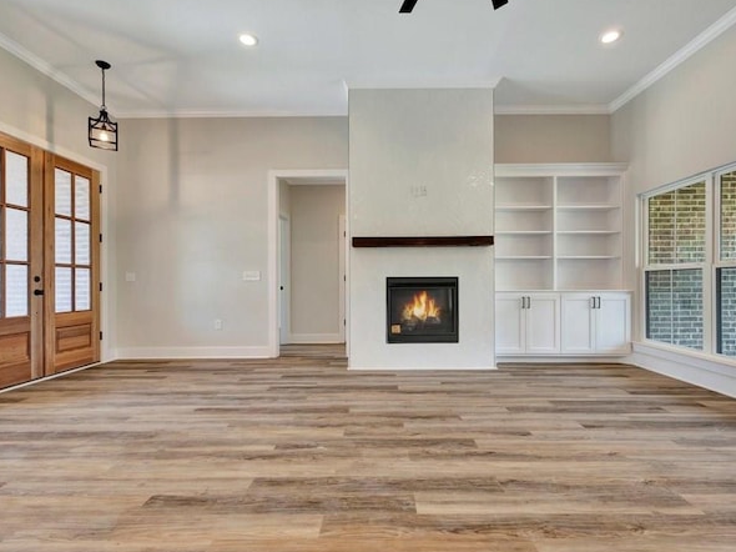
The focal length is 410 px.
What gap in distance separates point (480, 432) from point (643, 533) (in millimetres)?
1082

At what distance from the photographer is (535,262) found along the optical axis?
16.4 feet

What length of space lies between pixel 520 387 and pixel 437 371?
3.01ft

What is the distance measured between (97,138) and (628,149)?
5.74 metres

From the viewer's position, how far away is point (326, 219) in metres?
6.66

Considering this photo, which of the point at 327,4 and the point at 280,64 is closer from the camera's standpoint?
the point at 327,4

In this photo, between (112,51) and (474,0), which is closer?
(474,0)

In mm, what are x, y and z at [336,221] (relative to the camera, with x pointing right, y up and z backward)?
(-511, 880, -6658)

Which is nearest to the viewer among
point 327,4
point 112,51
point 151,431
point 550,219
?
point 151,431

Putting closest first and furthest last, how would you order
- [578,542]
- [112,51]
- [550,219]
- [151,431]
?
1. [578,542]
2. [151,431]
3. [112,51]
4. [550,219]

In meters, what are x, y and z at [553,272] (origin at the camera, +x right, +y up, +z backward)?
(2.19, 0.03, -4.74)

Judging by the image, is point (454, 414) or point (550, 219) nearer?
point (454, 414)

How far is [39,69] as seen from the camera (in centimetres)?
406

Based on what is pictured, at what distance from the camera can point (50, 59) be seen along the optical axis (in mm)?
3975

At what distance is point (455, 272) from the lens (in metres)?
4.37

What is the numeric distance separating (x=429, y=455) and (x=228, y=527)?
1.09 meters

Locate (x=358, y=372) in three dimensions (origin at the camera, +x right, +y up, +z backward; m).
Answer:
(-0.09, -1.02, -4.26)

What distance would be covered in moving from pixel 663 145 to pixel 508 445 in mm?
3647

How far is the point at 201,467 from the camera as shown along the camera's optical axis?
2.12 meters

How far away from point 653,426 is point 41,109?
5932mm

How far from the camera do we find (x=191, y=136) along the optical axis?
5180 mm

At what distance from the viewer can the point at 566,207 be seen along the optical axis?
4744 millimetres

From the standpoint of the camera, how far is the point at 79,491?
1.90 m
